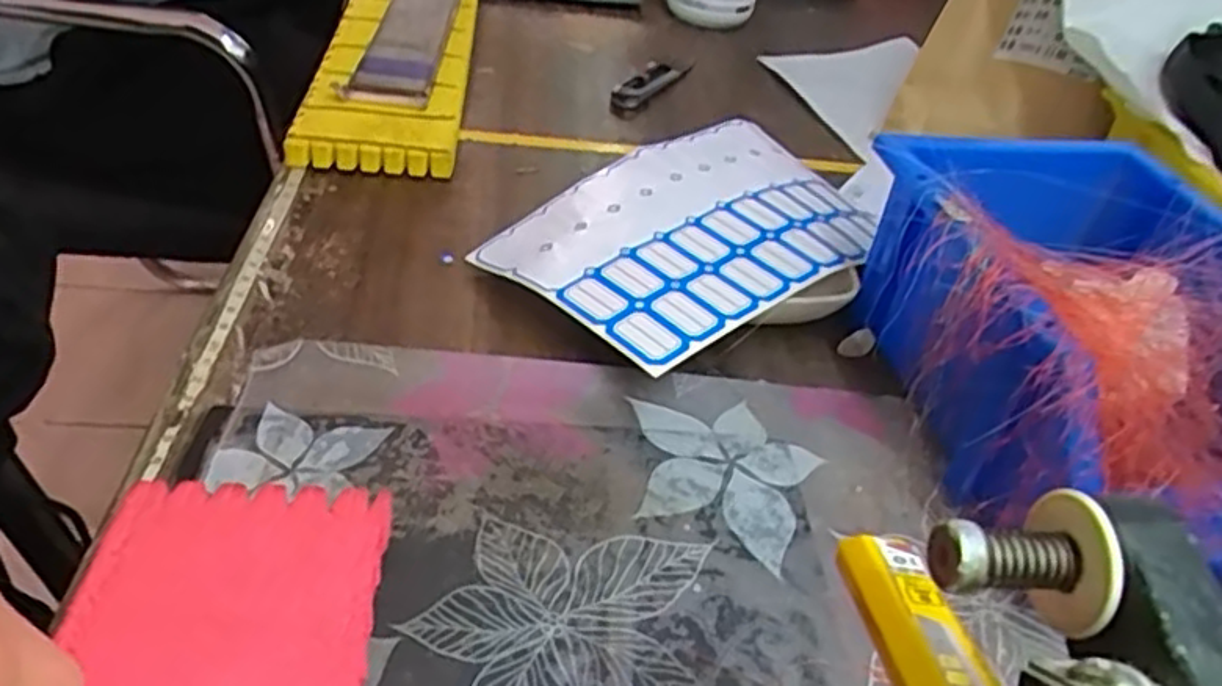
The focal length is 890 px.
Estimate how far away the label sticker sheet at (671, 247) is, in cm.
39.9
